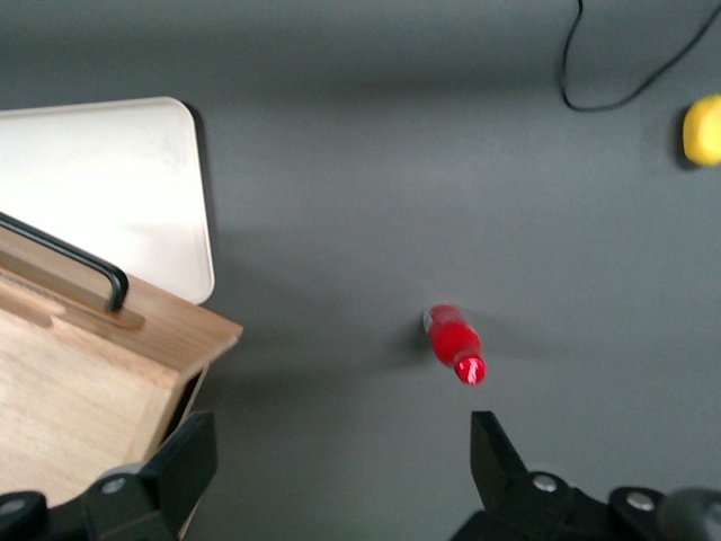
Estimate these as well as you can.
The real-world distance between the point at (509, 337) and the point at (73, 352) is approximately 0.508m.
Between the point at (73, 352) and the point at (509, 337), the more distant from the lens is the point at (509, 337).
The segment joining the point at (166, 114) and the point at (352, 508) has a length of 0.608m.
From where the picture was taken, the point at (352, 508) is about 0.637m away.
